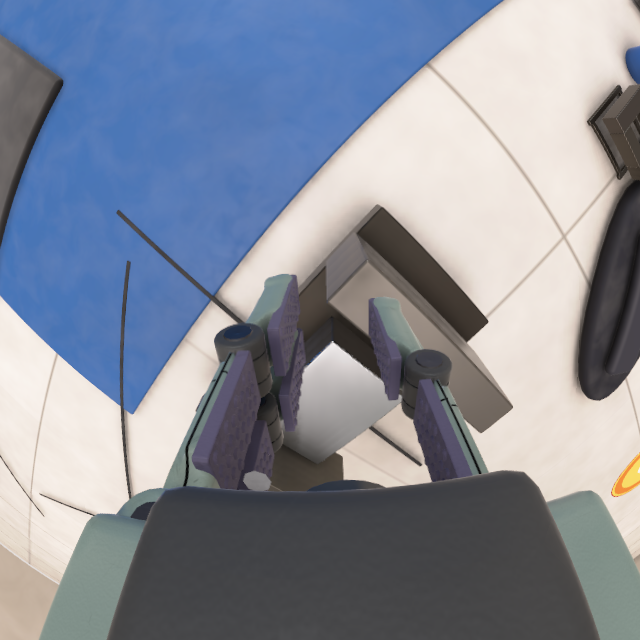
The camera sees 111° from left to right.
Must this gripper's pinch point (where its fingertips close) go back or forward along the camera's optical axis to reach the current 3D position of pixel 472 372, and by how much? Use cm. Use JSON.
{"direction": "forward", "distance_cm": 7.6}

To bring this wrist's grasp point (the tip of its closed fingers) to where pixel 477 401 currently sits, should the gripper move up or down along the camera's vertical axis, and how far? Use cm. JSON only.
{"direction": "down", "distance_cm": 5.2}

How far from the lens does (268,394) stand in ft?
0.356

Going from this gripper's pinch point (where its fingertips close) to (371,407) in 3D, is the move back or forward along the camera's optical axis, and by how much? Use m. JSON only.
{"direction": "forward", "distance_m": 0.154}

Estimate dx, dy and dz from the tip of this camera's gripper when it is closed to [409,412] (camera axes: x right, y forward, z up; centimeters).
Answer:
(2.2, -3.2, -2.2)

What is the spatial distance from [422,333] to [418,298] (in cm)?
4.3

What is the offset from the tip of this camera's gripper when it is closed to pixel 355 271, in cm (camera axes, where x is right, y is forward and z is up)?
(1.3, 4.9, 3.4)

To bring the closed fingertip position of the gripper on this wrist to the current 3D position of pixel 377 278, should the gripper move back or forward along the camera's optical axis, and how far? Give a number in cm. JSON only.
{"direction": "forward", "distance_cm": 4.9}

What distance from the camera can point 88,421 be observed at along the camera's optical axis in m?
0.465

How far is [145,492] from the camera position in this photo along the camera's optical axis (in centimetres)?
4.5

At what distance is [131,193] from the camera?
1.001 ft

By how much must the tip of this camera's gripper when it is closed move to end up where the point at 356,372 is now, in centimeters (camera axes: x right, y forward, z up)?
(2.4, 13.8, -3.6)

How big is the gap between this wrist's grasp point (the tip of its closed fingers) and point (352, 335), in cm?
17.1

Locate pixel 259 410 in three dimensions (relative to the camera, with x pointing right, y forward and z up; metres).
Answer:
(-0.019, 0.101, -0.029)

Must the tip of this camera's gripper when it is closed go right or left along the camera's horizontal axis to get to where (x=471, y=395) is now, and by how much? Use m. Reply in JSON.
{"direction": "right", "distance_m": 0.103}

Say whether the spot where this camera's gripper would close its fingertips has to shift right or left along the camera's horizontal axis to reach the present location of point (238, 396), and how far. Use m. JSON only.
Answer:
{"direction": "left", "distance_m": 0.025}

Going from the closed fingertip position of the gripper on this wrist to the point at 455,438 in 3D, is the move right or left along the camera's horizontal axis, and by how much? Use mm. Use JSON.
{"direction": "right", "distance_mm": 25}

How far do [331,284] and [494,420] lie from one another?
16.7 centimetres

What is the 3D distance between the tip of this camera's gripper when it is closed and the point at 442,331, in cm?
9.4

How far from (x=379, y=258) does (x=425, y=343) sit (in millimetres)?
72
